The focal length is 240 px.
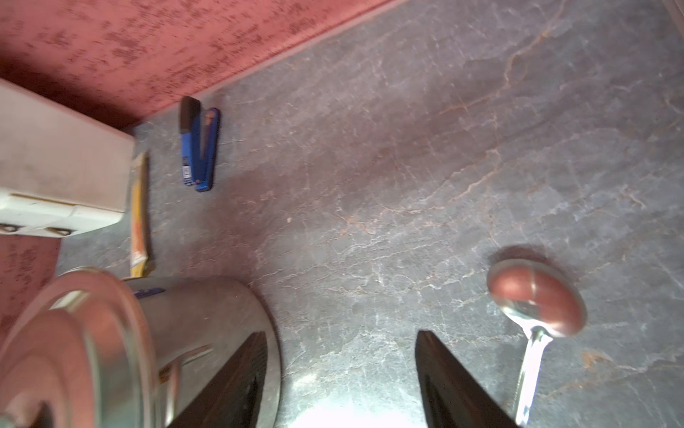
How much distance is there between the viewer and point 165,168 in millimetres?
494

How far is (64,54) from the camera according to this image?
0.428m

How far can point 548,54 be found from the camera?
0.891 ft

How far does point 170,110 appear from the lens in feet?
1.752

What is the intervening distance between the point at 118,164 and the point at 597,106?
31.25 inches

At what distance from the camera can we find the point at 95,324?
0.186 meters

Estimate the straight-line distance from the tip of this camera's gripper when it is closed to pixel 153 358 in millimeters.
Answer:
170

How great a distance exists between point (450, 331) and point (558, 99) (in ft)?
0.856

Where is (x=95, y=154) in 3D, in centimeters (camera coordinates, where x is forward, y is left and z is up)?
(48.5, 49.1, 10.2)

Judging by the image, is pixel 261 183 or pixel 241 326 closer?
pixel 241 326

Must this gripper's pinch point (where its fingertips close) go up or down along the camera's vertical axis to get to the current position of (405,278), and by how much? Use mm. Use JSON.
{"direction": "down", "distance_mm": 24}

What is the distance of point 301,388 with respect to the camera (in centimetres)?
29.9

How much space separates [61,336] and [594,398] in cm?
43.2

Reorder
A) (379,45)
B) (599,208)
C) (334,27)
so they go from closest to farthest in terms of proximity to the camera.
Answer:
(599,208)
(379,45)
(334,27)

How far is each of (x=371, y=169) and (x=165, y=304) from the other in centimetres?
26.2

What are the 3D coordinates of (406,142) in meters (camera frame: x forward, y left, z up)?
(0.309, -0.089, 0.081)

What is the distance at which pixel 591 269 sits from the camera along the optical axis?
0.224 m

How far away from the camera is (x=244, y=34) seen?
1.386 feet

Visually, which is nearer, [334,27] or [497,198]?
[497,198]

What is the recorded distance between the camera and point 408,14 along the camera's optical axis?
13.80 inches

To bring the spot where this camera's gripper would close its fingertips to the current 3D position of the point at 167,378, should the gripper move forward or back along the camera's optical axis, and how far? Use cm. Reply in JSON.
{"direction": "forward", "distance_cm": 8.7}

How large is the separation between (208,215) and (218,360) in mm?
252

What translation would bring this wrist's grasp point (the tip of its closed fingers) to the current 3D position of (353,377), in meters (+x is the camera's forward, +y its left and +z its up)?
(0.184, -0.018, -0.132)

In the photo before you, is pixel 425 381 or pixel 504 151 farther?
pixel 504 151

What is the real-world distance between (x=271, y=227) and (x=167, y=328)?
6.95 inches

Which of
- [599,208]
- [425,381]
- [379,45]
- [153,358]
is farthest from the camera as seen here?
[379,45]

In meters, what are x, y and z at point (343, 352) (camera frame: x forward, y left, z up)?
(0.289, -0.007, -0.161)
